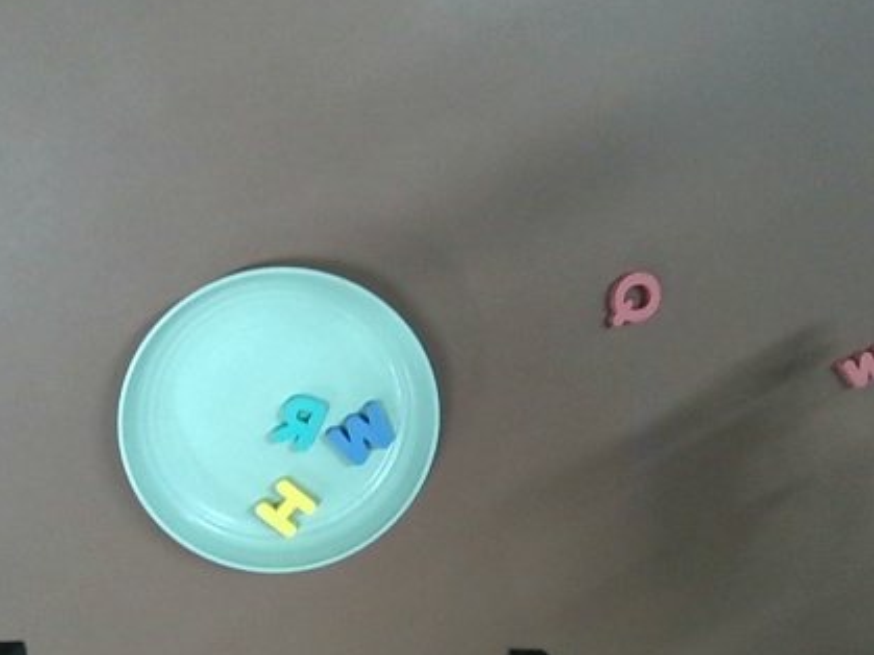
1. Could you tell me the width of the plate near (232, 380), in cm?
19.9 centimeters
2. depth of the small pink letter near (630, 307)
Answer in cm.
53.0 centimeters
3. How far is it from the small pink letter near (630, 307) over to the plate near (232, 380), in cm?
26.5 centimeters
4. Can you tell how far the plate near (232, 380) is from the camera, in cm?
51.2 centimeters
